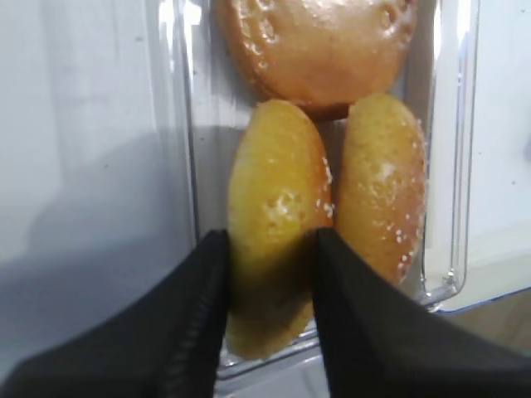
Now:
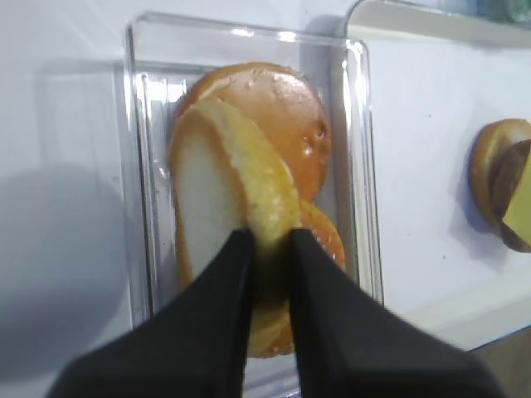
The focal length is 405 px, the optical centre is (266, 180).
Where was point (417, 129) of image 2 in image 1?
[508, 28]
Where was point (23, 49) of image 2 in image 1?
out of view
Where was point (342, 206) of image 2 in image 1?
[417, 108]
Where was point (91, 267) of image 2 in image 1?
[109, 153]
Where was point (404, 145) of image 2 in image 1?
[490, 46]
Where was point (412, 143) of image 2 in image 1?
[500, 44]
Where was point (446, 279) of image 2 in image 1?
[512, 212]
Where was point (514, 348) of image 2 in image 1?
out of view
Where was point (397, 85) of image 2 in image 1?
out of view
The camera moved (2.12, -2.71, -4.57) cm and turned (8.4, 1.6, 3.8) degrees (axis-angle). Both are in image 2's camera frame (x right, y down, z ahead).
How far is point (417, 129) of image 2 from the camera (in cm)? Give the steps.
In image 1: (508, 28)
Lens distortion: small
With the camera's turn undone = (508, 28) rotated by (-8.4, -1.6, -3.8) degrees = (475, 80)
Shift in x = 475 - 417 = 58 px
Pixels from centre = 475 - 266 = 209 px
Depth = (focal length * move right - pixels from centre * move ahead) / shift = (405 * 2.12 - 209 * (-4.57)) / 58 = (858.6 - (-955.13)) / 58 = 1813.73 / 58 = 31.3 cm
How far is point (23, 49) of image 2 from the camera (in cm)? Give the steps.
In image 1: out of view, so can't triangulate
Estimated depth ~ 19.8 cm
